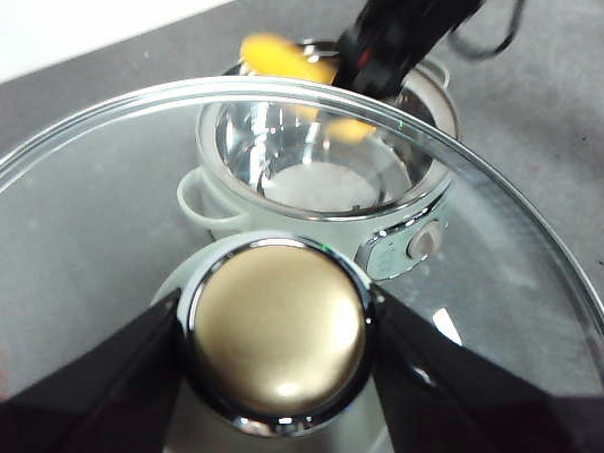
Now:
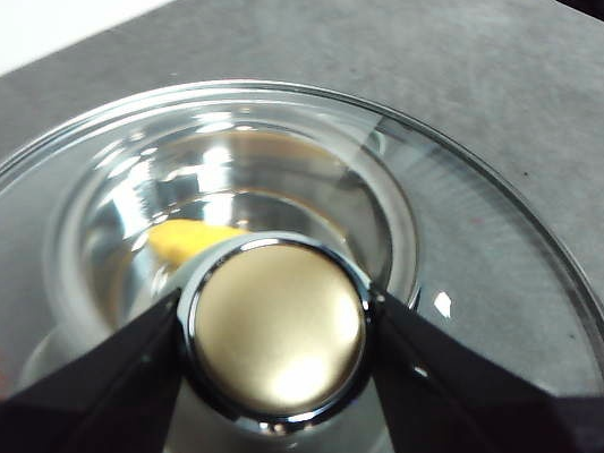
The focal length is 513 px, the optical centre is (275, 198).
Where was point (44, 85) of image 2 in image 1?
[189, 36]
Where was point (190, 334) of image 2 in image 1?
moved
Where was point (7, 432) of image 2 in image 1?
on the gripper
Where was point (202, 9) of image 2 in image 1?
out of view
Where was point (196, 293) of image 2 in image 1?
moved
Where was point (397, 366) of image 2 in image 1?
on the gripper
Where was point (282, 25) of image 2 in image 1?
hidden
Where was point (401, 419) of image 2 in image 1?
on the gripper
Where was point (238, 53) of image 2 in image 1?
[344, 23]
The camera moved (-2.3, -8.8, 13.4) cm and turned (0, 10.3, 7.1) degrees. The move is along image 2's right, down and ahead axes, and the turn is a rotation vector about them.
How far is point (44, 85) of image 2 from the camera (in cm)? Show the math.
In image 1: (189, 36)
Lens distortion: small
With the camera's turn undone = (189, 36) rotated by (0, -10.3, -7.1) degrees = (69, 46)
Disparity in y = 46 − 85 = -39 px
Pixels from centre = 46 − 198 = -152 px
Depth = (focal length × move down − pixels from centre × move ahead) / disparity = (513 × (-8.8) − (-152) × 13.4) / (-39) = (-4514.4 − (-2036.8)) / (-39) = -2477.6 / (-39) = 63.5 cm
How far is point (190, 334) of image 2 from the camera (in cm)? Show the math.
In image 1: it moved, so can't triangulate
Depth ≈ 10.8 cm
